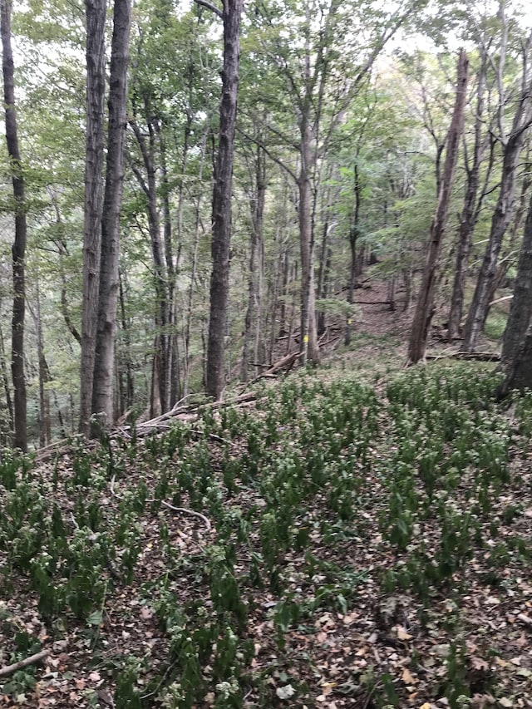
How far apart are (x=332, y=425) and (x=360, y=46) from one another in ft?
38.9

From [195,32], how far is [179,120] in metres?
2.49

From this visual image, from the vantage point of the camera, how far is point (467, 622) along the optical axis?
11.0 feet

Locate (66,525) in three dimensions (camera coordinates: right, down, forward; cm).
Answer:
(-211, 182, 492)

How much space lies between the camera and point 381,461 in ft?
18.9

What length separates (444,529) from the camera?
389 cm

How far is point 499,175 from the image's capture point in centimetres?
1867

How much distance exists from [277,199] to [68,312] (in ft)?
38.7

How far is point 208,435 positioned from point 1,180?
10669 millimetres

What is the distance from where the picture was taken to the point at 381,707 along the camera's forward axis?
268 centimetres

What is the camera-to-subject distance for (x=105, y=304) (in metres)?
7.46

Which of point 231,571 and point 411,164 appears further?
point 411,164

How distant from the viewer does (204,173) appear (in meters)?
16.2

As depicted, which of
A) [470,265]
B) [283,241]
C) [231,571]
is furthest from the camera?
[283,241]

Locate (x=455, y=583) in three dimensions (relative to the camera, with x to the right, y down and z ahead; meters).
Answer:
(1.50, 1.82, 3.68)

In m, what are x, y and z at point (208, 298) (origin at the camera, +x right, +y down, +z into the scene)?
(-2.28, -2.19, 18.27)

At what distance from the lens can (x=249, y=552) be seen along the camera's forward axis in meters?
4.43

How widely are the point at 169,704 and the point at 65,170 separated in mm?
14061

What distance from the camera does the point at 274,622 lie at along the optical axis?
3.30 m

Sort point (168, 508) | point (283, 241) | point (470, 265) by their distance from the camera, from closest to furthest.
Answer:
point (168, 508)
point (470, 265)
point (283, 241)

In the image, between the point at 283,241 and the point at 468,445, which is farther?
the point at 283,241

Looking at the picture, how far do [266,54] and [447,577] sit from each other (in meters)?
14.0

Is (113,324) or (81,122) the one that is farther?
(81,122)
